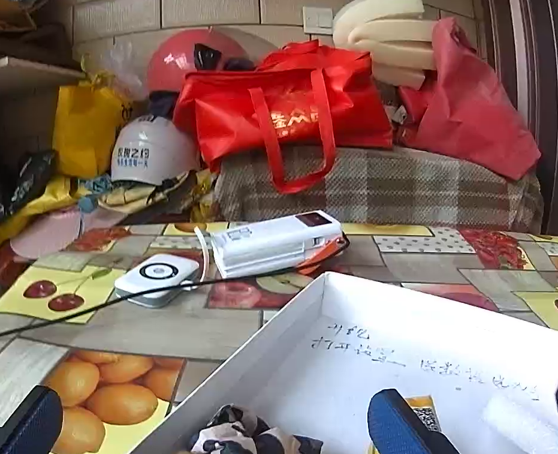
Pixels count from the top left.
- 3D dist the white tray @ (284, 318) to pixel (522, 403): 20 cm
- the white power bank @ (274, 244) camera depth: 41 cm
- pixel (9, 242) / the white power bank @ (274, 244) distance: 72 cm
- estimated depth of the white tray @ (284, 318): 25 cm
- deeper object, the cow-patterned cloth @ (256, 445) vs pixel (494, 68): pixel (494, 68)
- pixel (446, 111) z-depth: 67 cm
